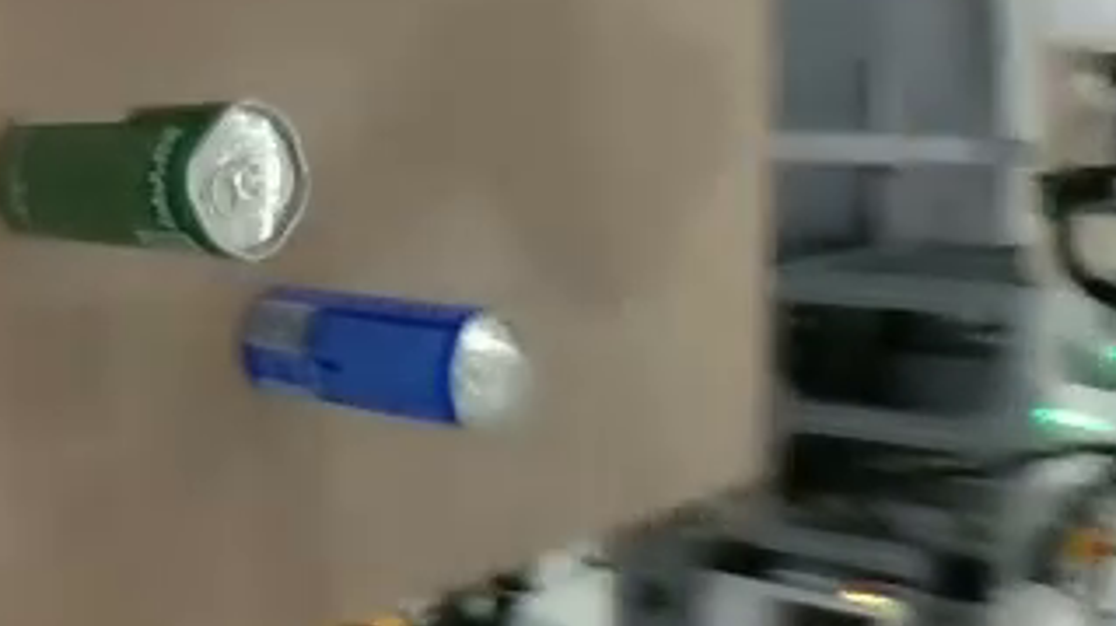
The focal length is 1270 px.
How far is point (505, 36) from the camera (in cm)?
78.6
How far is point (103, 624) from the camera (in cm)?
57.5
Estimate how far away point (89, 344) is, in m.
0.55
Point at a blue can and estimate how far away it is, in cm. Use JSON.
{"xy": [383, 354], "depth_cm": 55.5}
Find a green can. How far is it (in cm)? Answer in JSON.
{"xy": [138, 180], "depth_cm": 42.9}
